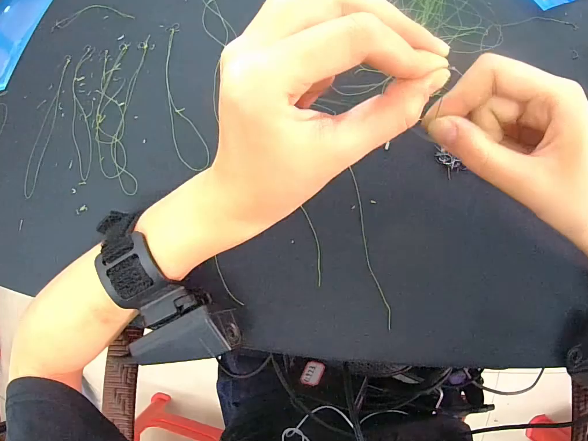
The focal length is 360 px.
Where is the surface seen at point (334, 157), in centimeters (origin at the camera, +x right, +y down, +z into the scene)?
(1.5, -2.4, 13.4)

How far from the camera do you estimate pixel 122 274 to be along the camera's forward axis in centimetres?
16.8

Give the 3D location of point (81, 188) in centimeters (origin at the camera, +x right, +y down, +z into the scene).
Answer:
(-17.6, -2.9, 25.5)

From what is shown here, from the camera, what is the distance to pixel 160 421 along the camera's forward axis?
82.8 cm

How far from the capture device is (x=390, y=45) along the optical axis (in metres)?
0.105

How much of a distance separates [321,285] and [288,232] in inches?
1.55

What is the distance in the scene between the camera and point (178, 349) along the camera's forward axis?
7.37 inches

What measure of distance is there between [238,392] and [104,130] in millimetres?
371

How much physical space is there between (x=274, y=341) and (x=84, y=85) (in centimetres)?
28.5

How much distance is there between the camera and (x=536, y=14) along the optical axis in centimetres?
22.2

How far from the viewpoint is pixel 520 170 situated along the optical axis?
0.429 feet

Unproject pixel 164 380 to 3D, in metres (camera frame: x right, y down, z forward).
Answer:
(-0.471, 0.561, 1.110)

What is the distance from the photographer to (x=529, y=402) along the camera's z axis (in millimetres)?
820

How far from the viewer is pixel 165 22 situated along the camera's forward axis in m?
0.273

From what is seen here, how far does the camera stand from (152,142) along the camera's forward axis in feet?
0.826
